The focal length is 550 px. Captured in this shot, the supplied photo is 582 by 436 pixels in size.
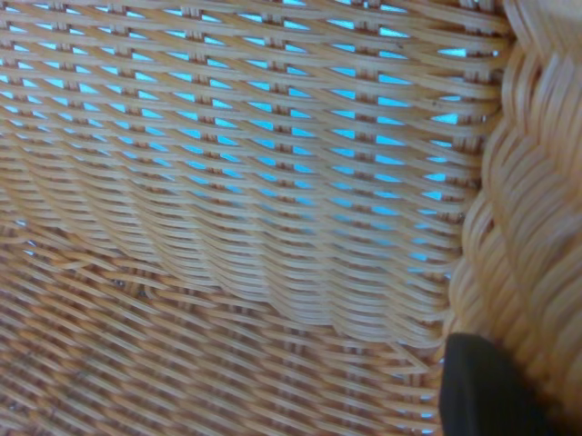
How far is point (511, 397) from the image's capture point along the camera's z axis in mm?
94

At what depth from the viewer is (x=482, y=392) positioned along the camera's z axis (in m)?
0.10

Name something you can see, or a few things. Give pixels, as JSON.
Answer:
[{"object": "rectangular orange-tan woven brown basket", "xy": [236, 182]}]

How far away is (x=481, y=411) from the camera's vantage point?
90 millimetres
